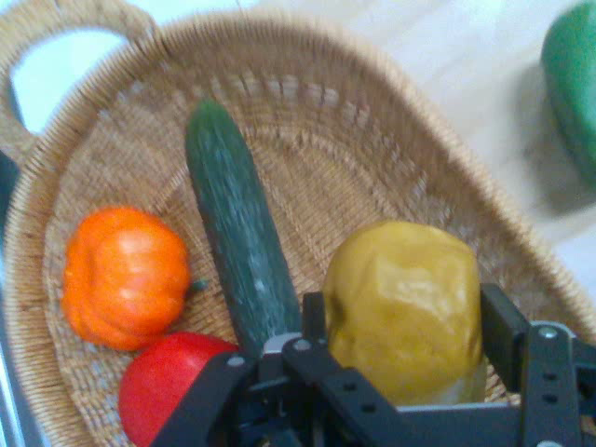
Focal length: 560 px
From the green pepper at (573, 88), how far is the yellow pepper at (406, 308)?
(1) 21 centimetres
(2) 15 centimetres

(2) 15 centimetres

What depth would a depth sensor at the camera report for the green pepper at (573, 88)?
(1) 24 centimetres
(2) 48 centimetres

(1) 24 centimetres

how far away is point (401, 383) from point (296, 81)
(1) 20 centimetres
(2) 14 centimetres

(1) 20 centimetres

From this vantage point, how far off is the yellow pepper at (406, 308)?
(1) 25 centimetres
(2) 16 centimetres

(2) 16 centimetres

